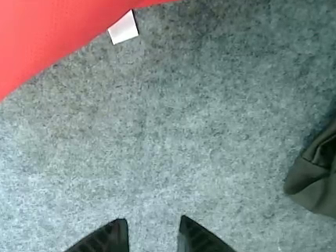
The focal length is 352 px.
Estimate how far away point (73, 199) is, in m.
0.215
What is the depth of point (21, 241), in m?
0.226
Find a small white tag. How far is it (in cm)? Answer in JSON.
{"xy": [122, 27], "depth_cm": 17.7}
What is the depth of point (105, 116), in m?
0.196
